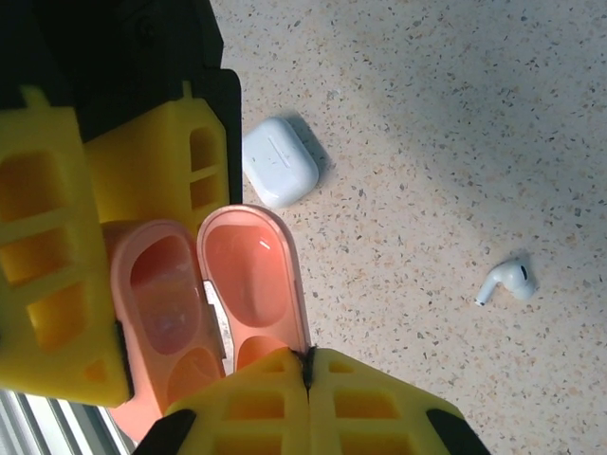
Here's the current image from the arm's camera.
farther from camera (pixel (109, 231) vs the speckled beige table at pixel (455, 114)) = the speckled beige table at pixel (455, 114)
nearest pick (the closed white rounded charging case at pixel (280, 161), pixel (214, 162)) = pixel (214, 162)
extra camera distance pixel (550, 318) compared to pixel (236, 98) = 4.5 inches
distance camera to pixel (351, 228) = 9.7 inches
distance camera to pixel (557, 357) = 8.1 inches
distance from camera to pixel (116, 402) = 3.1 inches
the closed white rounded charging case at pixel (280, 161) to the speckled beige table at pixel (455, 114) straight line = 4.5 inches
